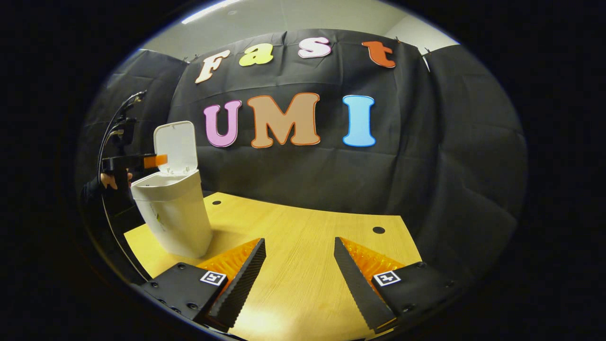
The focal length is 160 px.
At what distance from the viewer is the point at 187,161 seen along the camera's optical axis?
0.42 m

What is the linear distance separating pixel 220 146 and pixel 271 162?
13.53 inches

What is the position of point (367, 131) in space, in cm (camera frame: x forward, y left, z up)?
(63.7, -31.9, 28.1)

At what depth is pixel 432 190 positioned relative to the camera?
0.62 m

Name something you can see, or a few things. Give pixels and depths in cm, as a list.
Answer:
- bin [173, 213]: 28.8 cm
- wooden table [293, 223]: 62.3 cm

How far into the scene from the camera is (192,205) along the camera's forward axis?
363mm

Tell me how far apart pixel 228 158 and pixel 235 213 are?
37.5 cm

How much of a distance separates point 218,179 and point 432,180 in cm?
127.6

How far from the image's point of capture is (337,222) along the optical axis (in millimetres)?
624

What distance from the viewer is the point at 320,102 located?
2.084 feet

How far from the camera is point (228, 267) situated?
8.7cm

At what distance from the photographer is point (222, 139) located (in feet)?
2.60

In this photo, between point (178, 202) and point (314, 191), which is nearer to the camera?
point (178, 202)

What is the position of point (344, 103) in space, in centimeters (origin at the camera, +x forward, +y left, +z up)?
(61.5, -21.3, 43.2)

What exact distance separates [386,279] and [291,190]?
2.480 feet

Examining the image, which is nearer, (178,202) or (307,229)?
(178,202)

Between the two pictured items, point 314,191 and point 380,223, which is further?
point 314,191

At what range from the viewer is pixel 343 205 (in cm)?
77.8
